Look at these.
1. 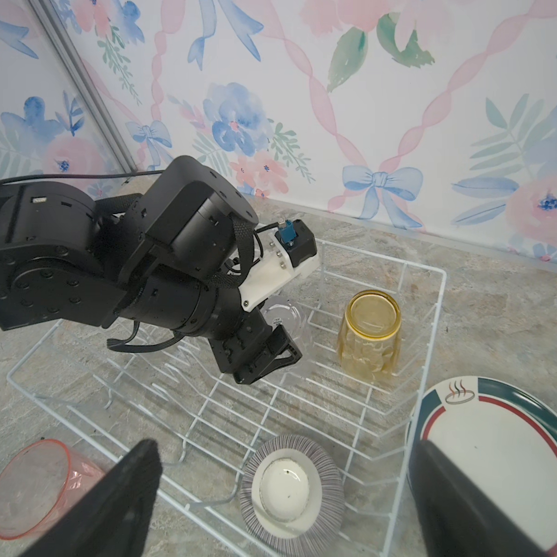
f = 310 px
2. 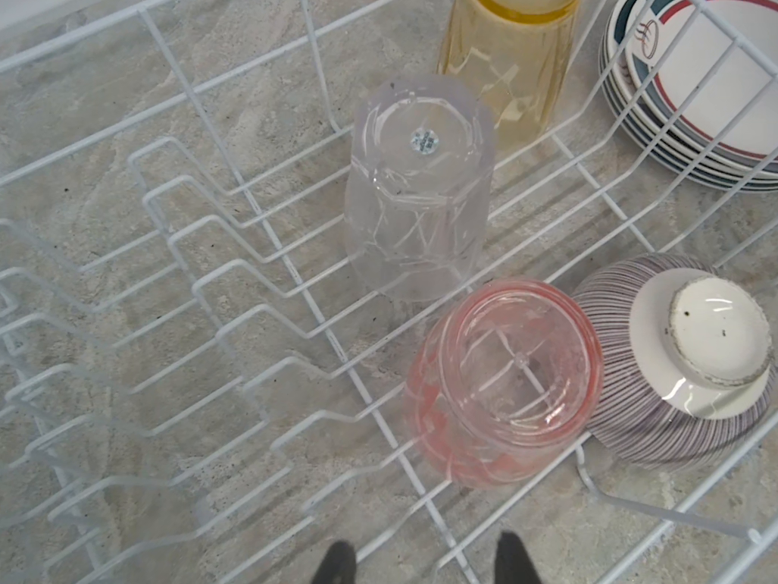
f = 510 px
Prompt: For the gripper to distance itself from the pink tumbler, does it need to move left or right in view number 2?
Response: left

